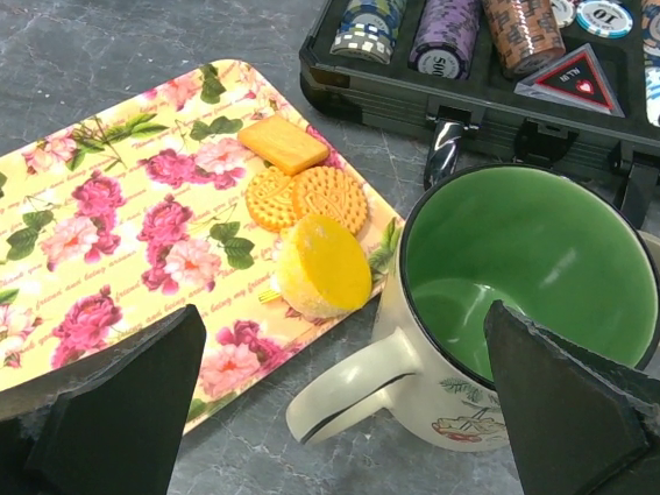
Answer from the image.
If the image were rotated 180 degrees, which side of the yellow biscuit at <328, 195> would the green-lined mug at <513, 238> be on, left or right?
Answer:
left
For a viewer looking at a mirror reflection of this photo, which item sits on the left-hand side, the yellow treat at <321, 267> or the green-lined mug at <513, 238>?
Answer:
the green-lined mug
